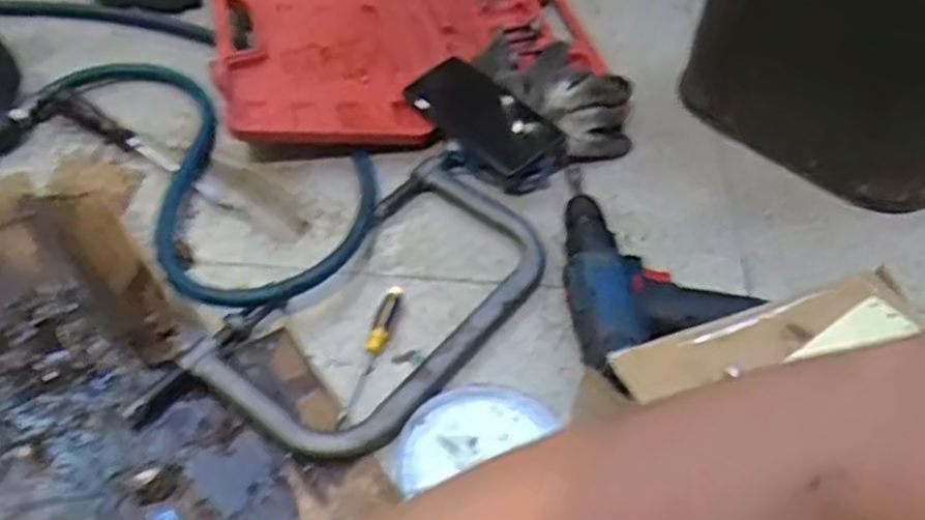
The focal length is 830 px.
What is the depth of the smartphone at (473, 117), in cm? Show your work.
Opposite edges: (435, 66), (558, 155)
True span parallel to the image plane: about 14.6 cm
Span in pixels = sqrt((558 - 435)^2 + (155 - 66)^2) = 152 px
Depth = focal length * true span / span in pixels = 830 * 14.6 / 152 = 79.7 cm
